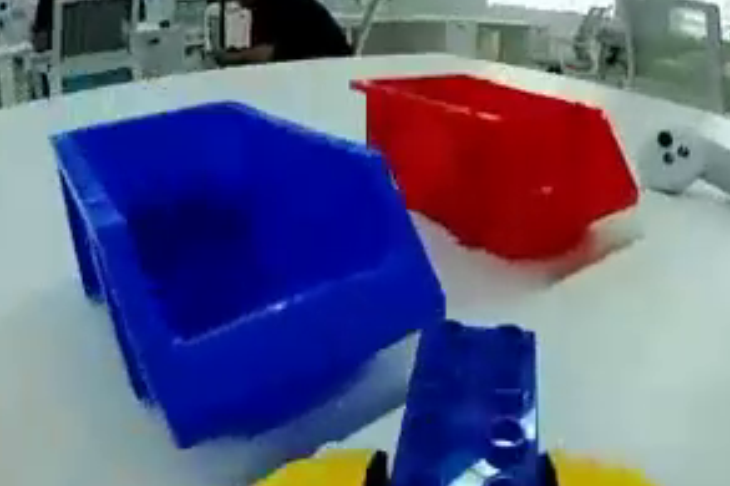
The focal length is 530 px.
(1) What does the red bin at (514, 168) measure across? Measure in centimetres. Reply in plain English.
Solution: In reality, the red bin at (514, 168) is 18.3cm wide.
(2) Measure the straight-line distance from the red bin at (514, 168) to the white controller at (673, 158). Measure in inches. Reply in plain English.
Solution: The actual distance between the red bin at (514, 168) and the white controller at (673, 158) is close to 9.0in.
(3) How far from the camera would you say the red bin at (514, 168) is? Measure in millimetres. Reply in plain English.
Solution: The red bin at (514, 168) is at a depth of 284mm.
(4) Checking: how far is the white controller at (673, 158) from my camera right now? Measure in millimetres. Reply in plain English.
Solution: Seen from the camera, the white controller at (673, 158) lies at a depth of 437mm.
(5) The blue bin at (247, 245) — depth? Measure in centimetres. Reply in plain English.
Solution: The estimated depth of the blue bin at (247, 245) from the camera is 28.0cm.
